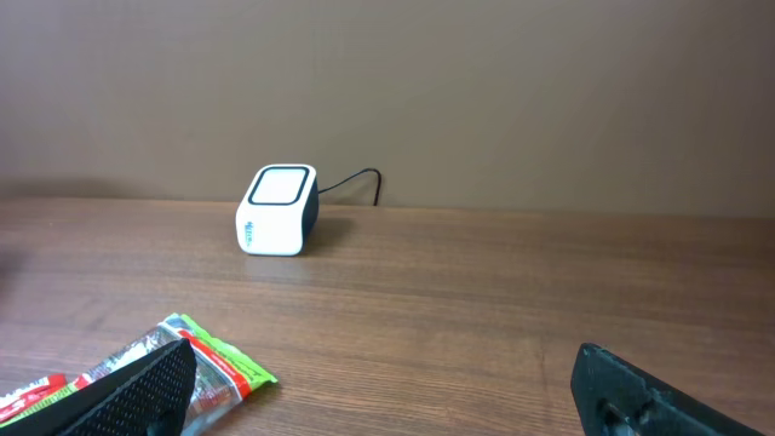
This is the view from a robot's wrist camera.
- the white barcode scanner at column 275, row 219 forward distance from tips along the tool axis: 37.3 centimeters
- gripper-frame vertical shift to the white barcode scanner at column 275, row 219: 13.7 centimeters down
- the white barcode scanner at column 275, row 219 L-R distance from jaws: 13.8 centimeters to the left
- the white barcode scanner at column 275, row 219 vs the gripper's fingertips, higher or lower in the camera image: higher
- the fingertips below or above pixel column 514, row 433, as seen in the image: above
